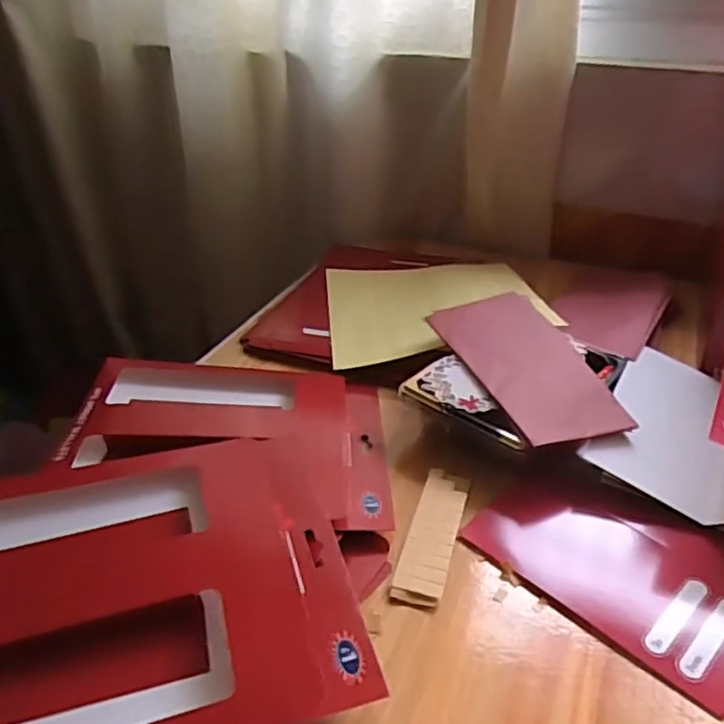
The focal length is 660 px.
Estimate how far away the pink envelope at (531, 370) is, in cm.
53.2
